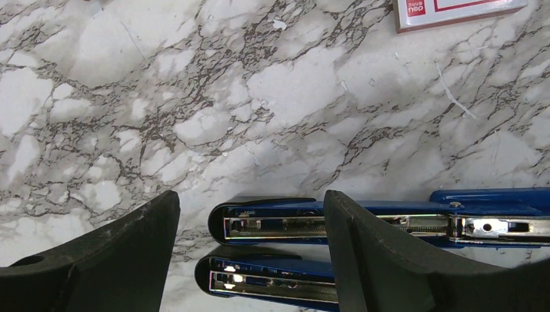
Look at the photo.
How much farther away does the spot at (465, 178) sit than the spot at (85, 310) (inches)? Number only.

5.5

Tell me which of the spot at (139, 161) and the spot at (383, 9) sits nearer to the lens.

spot at (383, 9)

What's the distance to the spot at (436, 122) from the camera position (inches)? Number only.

8.1

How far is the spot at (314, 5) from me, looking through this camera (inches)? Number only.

8.2

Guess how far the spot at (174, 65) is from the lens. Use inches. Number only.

8.9

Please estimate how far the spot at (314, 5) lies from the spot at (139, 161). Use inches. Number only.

6.2

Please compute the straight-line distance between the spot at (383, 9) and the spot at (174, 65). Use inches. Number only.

5.5

